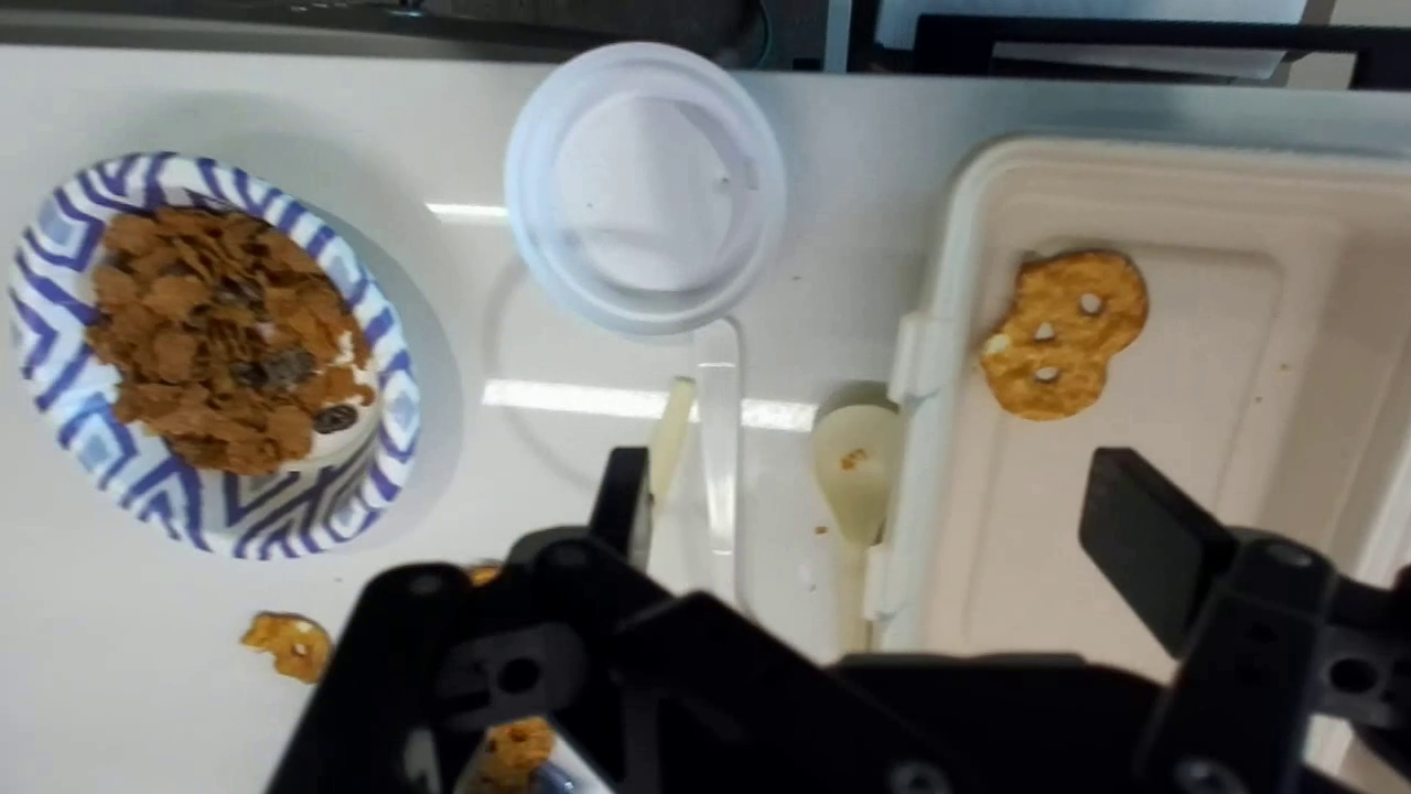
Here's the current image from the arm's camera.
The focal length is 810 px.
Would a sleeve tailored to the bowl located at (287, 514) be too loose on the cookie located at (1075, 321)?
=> yes
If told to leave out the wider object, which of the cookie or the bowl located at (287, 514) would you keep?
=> the cookie
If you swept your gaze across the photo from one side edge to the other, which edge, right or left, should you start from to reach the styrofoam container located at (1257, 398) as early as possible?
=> right
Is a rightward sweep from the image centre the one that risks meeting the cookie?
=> yes
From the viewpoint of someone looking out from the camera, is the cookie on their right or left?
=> right
